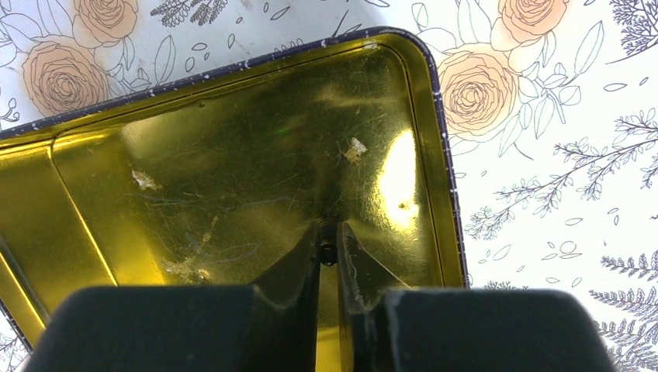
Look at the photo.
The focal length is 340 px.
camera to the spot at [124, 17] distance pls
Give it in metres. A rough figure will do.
0.14 metres

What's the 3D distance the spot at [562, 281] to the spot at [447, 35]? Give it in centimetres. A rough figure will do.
14 centimetres

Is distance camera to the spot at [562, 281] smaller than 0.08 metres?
no

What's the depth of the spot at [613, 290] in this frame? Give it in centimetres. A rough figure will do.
17 centimetres

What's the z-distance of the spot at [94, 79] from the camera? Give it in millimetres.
150 millimetres

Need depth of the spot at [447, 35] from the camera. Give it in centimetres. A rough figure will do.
14 centimetres

